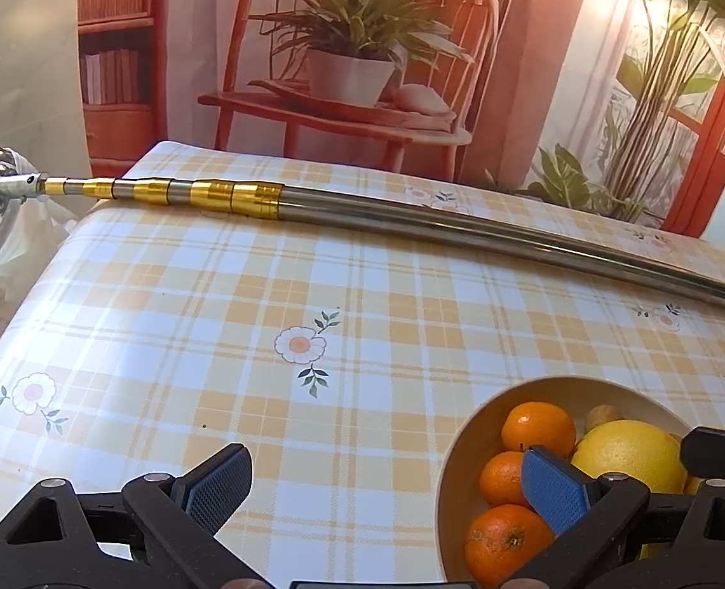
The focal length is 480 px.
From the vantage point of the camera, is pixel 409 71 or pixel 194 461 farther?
pixel 409 71

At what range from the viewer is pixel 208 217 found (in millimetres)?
382

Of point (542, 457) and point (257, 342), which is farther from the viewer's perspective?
point (257, 342)

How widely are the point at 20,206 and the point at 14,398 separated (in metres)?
0.289

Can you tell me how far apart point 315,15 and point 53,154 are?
737 millimetres

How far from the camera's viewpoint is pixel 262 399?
0.253 meters

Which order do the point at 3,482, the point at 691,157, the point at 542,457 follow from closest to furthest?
the point at 542,457 → the point at 3,482 → the point at 691,157

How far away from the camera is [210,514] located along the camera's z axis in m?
0.105

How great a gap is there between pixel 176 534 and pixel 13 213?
48.9 centimetres

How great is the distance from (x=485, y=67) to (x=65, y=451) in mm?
733

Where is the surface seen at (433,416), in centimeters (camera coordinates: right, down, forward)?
(3.9, 6.8, 25.9)

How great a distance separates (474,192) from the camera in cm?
50.2

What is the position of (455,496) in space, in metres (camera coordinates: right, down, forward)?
(0.041, 0.089, 0.194)

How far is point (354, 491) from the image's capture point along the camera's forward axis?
0.217 metres

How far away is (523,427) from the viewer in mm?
220

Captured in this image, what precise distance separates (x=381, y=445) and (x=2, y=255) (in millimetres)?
452

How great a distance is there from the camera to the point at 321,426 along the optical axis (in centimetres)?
24.5

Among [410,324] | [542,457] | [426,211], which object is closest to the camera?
[542,457]

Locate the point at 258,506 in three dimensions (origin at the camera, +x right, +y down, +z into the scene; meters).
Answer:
(-0.050, 0.098, 0.204)

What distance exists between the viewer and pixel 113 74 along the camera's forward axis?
71.9 centimetres

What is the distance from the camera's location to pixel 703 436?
0.444 ft

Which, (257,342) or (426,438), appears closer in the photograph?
(426,438)

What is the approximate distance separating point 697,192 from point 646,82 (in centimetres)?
23.7
